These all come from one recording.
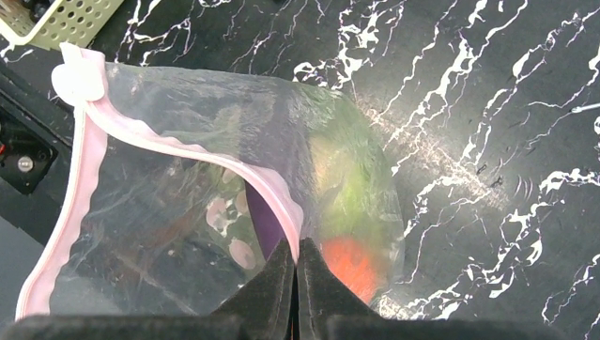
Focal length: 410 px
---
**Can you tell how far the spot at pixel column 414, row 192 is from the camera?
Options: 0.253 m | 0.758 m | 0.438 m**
0.438 m

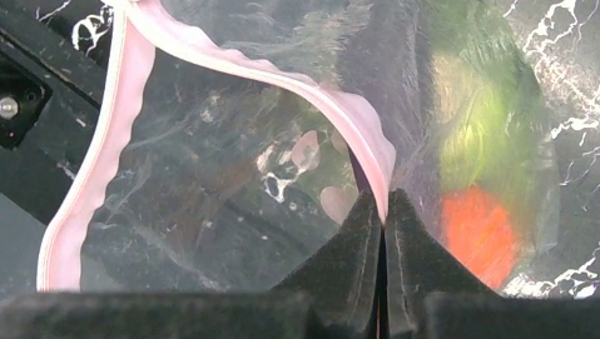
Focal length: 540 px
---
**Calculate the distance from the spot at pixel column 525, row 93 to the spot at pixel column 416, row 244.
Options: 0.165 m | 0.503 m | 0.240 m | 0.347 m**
0.347 m

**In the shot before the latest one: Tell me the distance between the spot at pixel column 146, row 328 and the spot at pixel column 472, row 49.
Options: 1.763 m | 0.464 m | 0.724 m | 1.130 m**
0.464 m

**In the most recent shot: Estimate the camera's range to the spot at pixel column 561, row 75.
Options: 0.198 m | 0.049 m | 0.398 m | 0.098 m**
0.398 m

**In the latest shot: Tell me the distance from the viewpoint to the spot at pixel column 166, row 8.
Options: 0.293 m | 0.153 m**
0.153 m

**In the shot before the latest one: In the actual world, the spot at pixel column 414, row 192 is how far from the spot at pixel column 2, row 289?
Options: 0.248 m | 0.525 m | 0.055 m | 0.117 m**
0.525 m

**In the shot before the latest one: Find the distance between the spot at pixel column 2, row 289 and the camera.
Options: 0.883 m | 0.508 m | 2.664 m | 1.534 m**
0.508 m

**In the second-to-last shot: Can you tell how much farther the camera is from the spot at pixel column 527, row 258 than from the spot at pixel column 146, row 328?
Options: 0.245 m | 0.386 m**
0.386 m

